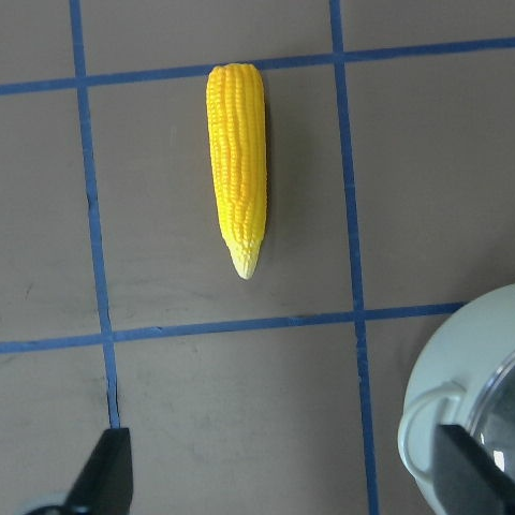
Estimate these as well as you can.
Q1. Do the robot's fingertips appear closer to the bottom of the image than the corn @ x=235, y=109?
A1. Yes.

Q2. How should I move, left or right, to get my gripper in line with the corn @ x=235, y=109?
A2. Left.

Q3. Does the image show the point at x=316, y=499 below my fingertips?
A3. Yes.

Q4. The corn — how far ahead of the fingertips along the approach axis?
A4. Roughly 24.7cm.

